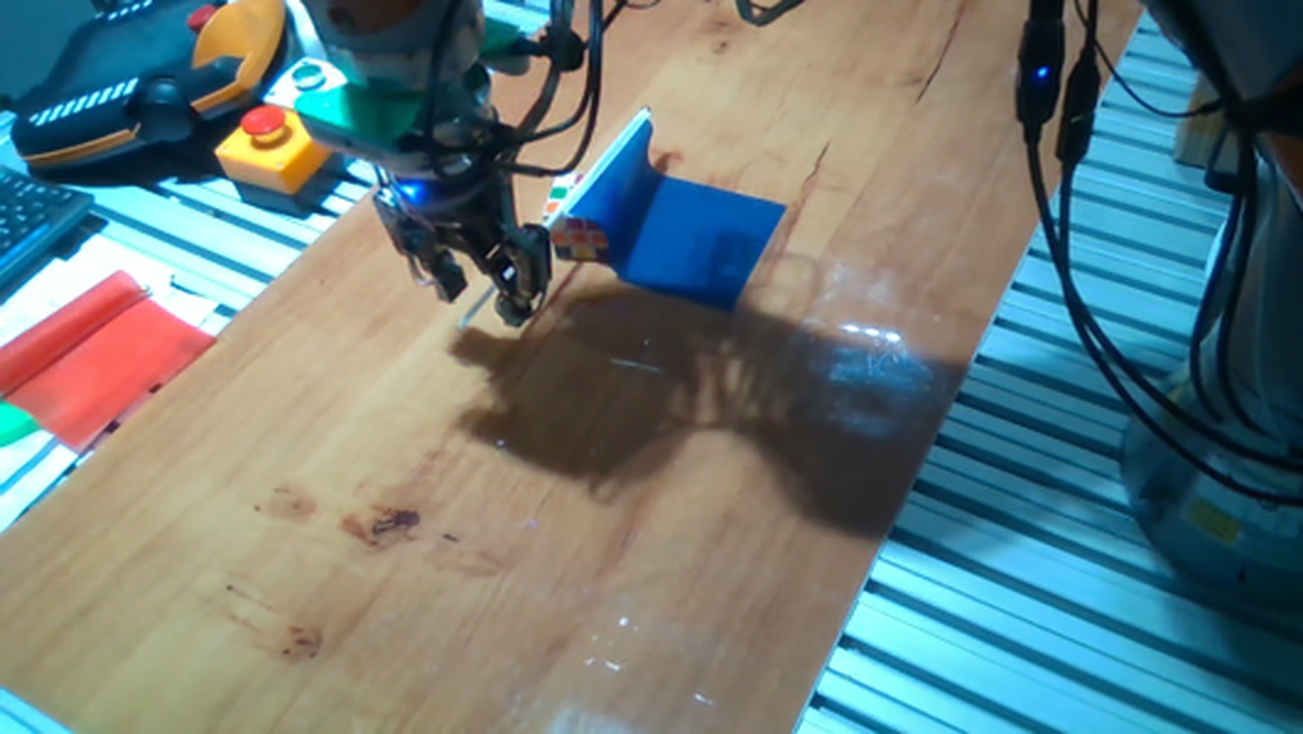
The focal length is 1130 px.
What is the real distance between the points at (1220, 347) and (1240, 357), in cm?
1.7
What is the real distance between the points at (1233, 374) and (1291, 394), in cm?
3.8
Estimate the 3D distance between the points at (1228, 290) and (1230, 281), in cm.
0.6
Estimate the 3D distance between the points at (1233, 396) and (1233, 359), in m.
0.023
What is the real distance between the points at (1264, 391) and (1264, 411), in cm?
1.2
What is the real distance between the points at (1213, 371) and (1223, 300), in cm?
4.5
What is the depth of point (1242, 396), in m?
0.690
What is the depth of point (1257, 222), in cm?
69.7
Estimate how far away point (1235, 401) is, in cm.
69.6
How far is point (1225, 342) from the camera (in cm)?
70.0
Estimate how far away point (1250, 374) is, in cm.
68.3
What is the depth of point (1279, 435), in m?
0.680
